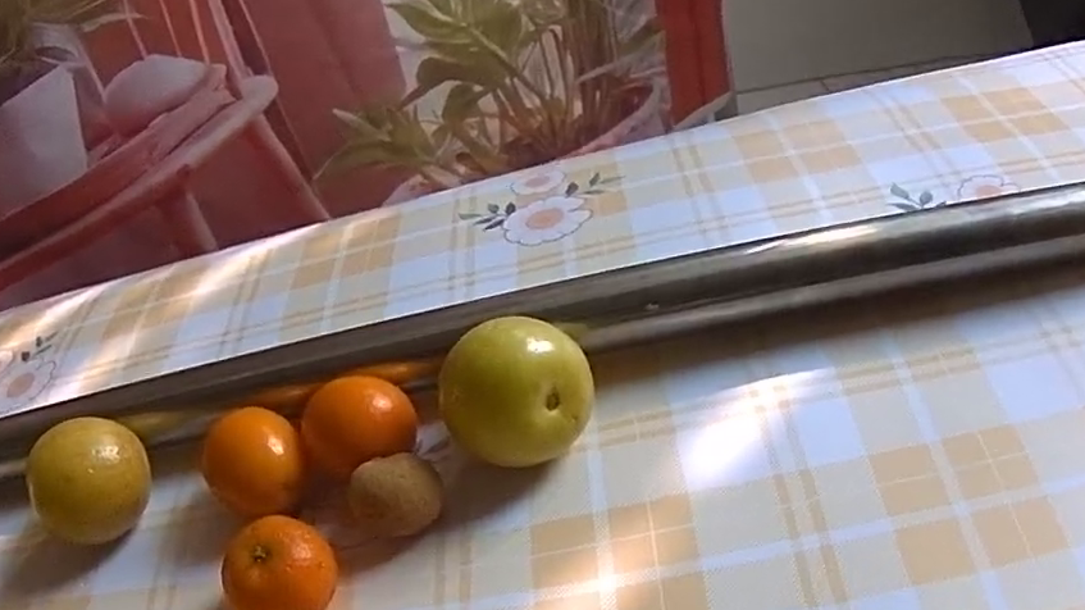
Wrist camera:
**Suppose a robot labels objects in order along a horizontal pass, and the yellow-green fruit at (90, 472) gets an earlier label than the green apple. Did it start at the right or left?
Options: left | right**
left

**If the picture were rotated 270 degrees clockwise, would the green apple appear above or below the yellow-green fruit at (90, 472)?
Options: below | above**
above

